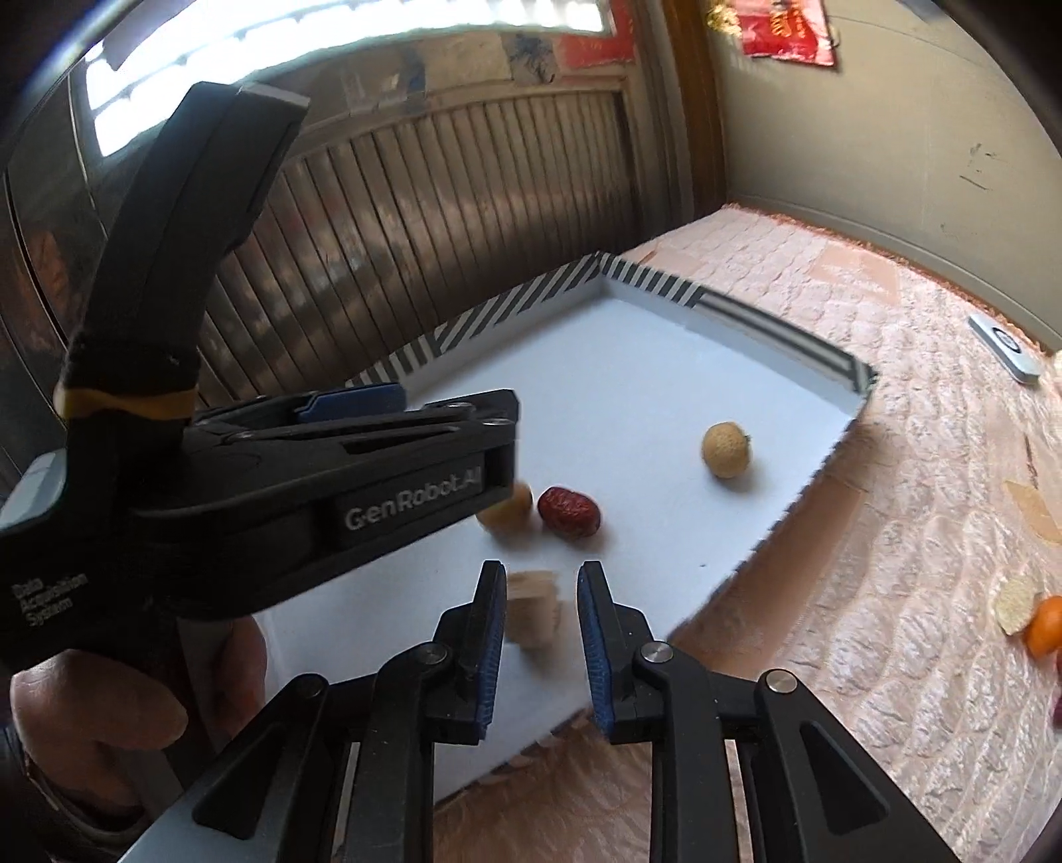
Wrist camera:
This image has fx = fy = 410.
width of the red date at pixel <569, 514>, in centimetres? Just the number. 1.9
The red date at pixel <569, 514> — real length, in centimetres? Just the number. 2.7
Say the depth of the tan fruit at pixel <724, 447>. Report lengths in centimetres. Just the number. 16.0
